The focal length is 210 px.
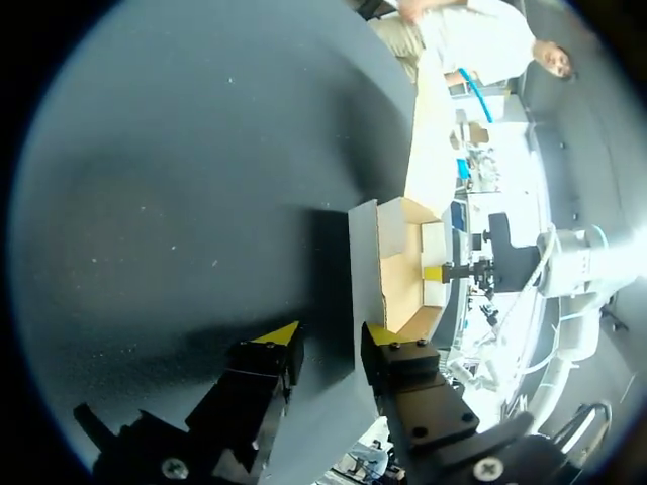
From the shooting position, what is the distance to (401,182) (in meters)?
0.263

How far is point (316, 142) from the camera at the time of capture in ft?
0.438

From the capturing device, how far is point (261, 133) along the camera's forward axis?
99 mm

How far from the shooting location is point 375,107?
8.42 inches

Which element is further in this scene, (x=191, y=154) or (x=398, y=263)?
(x=398, y=263)

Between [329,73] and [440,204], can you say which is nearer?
[329,73]

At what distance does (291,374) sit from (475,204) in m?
4.782

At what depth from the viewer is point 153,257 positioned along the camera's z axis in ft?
0.197

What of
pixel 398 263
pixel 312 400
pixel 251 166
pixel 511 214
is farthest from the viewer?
pixel 511 214

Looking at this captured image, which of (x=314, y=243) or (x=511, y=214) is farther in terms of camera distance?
(x=511, y=214)

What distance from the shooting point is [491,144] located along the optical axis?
323.4 centimetres

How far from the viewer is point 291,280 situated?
117mm

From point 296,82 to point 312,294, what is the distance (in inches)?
5.87

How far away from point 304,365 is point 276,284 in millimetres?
60

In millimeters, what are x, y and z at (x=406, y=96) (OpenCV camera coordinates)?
(159, -332, 351)

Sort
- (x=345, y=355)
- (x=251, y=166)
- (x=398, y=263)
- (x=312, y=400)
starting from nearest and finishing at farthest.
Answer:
1. (x=251, y=166)
2. (x=312, y=400)
3. (x=345, y=355)
4. (x=398, y=263)

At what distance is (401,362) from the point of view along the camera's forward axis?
0.068 meters

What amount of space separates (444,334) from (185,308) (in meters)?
1.405

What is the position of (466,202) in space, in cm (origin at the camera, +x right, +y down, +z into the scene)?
(254.7, -90.7, 342.5)

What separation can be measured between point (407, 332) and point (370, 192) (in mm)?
180

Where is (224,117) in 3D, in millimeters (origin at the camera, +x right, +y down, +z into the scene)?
(-54, -66, 80)

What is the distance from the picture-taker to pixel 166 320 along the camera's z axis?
62 millimetres

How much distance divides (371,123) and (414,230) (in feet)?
0.537
